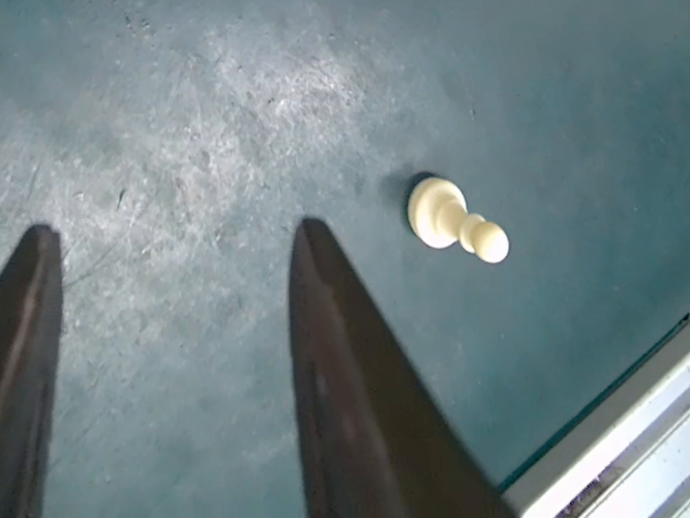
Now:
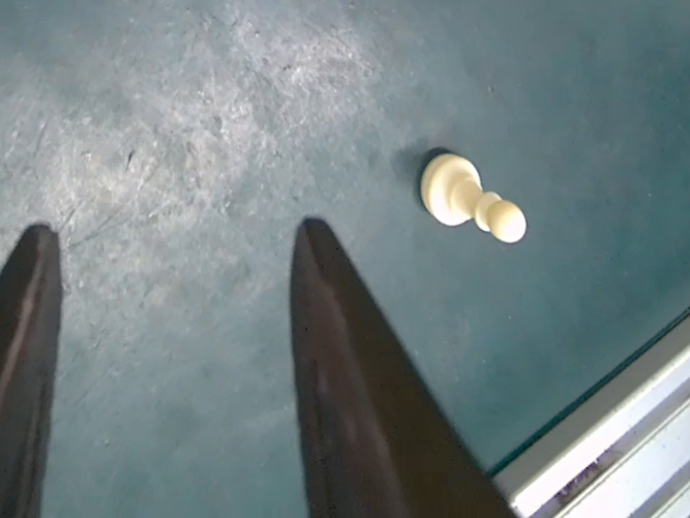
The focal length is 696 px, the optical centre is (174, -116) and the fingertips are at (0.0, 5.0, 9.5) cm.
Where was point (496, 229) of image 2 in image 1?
[481, 250]
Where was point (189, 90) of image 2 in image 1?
[176, 127]
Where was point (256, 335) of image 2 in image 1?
[251, 365]
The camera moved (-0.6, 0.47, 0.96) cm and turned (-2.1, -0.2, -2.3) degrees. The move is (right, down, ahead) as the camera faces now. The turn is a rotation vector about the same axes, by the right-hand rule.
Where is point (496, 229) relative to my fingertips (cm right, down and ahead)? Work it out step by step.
Same point in image 1: (481, 250)
Lens distortion: small
With the camera's turn undone = (481, 250) rotated by (2.1, 0.2, 2.3) degrees = (464, 230)
Shift in x = 464 - 496 = -32 px
Pixels from centre = 464 - 174 = 290 px
Depth = (focal length * move right - pixels from centre * move ahead) / shift = (696 * (-0.6) - 290 * 0.96) / (-32) = (-417.6 - 278.4) / (-32) = -696 / (-32) = 21.8 cm
Right of the camera ≈ 10.1 cm
Down from the camera ≈ 10.1 cm
Offset = (right, down, depth) - fingertips = (10.1, 10.1, 21.8) - (0.0, 5.0, 9.5) = (10.1, 5.1, 12.3) cm
Between the fingers? no
